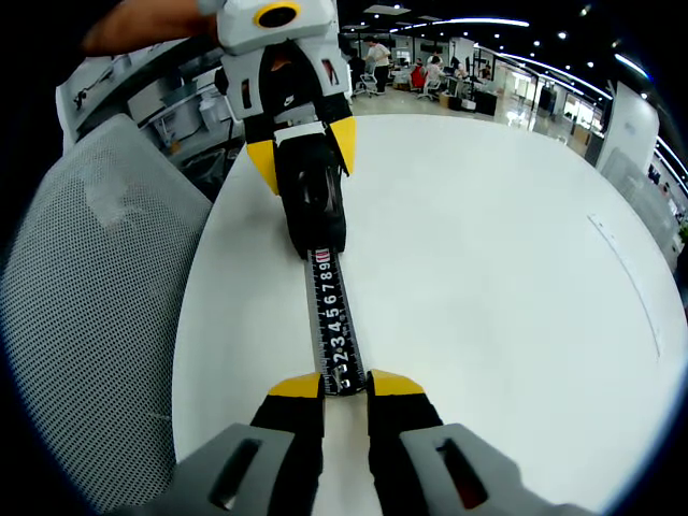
the case at (314, 198) z distance from camera = 6.0 inches
camera range to the blade at (330, 324) = 5.4 inches
farther object (the surface at (342, 375) | the surface at (339, 268)) = the surface at (339, 268)
shallower of the surface at (447, 123) and the surface at (318, 371) = the surface at (318, 371)
